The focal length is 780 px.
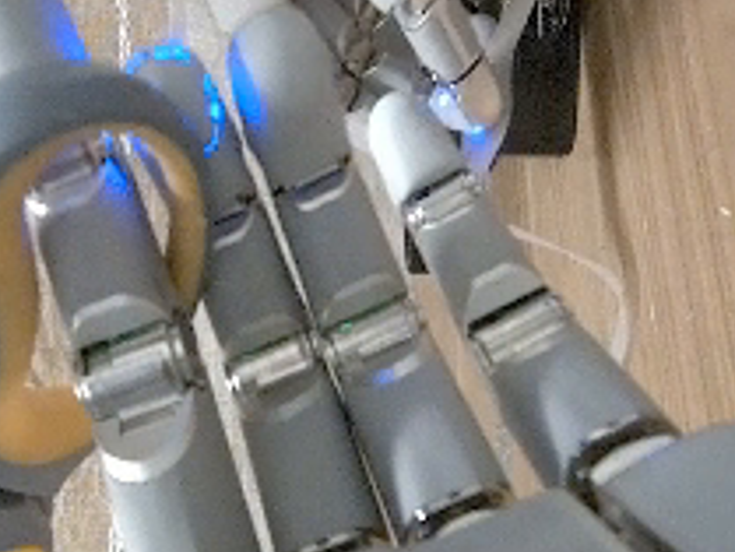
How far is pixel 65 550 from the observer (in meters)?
0.662

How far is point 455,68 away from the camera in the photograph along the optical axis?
31.3 centimetres

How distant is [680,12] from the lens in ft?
1.050

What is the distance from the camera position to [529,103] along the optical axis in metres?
0.411

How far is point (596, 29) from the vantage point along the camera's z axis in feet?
1.296
